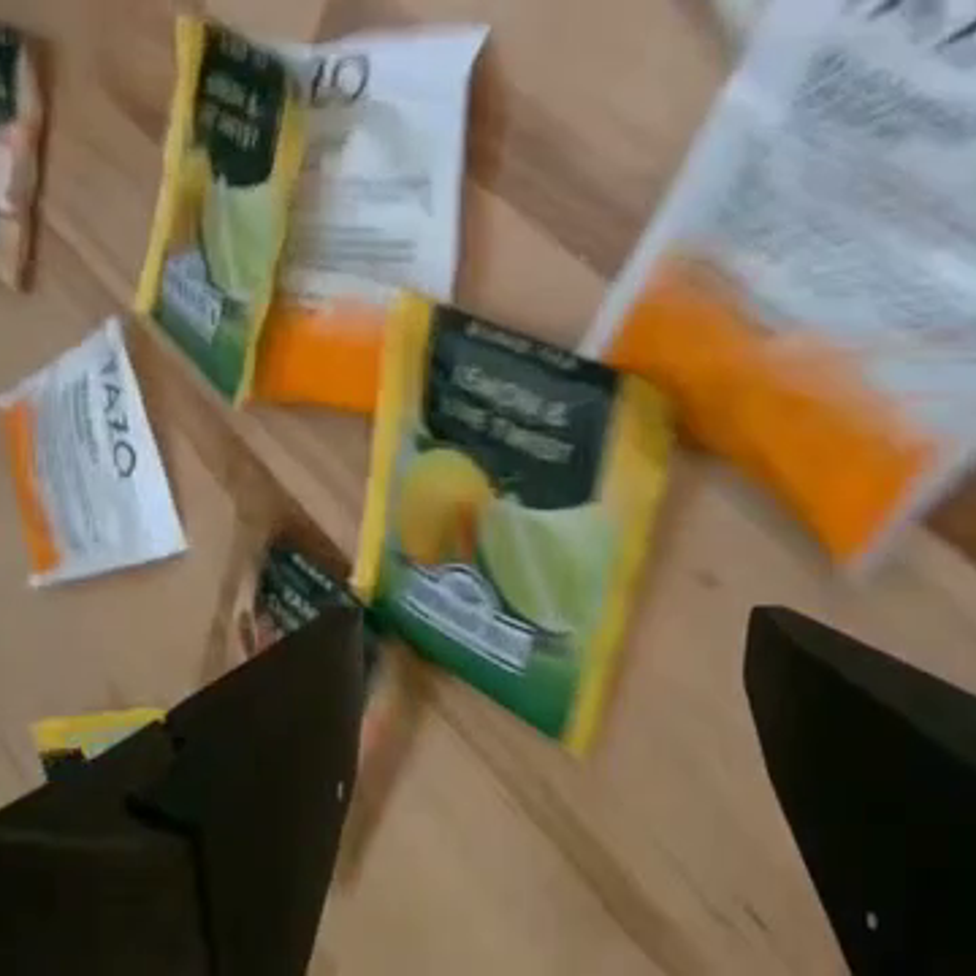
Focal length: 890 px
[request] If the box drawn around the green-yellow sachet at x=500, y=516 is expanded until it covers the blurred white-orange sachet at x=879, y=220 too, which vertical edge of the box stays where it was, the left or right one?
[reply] Left.
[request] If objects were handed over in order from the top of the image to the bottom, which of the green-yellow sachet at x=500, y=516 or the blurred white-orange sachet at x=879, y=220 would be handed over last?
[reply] The green-yellow sachet.
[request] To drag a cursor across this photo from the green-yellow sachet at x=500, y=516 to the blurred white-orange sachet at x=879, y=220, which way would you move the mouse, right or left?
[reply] Right.
